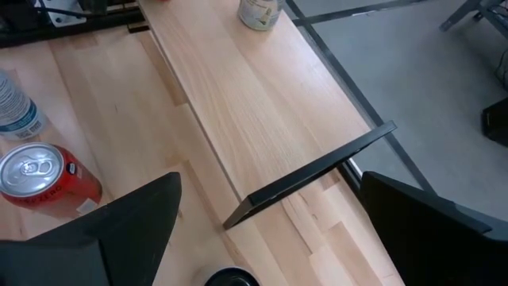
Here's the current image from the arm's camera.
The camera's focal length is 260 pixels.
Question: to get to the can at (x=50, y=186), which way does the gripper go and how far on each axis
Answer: 7.9 inches left, 2.7 inches down, 4.5 inches forward

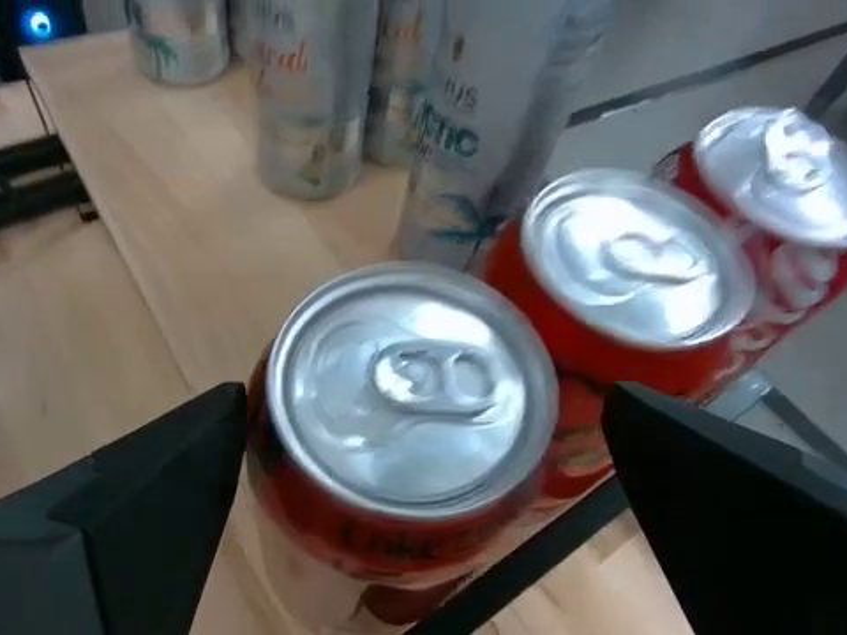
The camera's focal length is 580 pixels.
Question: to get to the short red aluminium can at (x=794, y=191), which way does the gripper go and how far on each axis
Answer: 4.0 inches right, 1.3 inches up, 2.4 inches forward

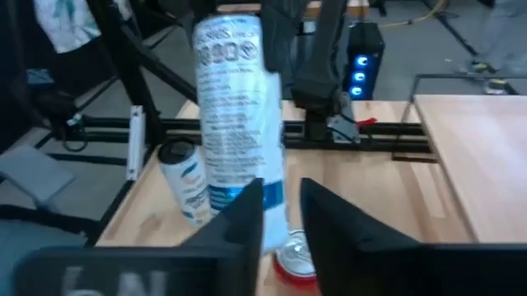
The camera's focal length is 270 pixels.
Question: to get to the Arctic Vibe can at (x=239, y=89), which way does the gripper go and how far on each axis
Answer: 1.0 inches left, 1.2 inches up, 2.7 inches forward

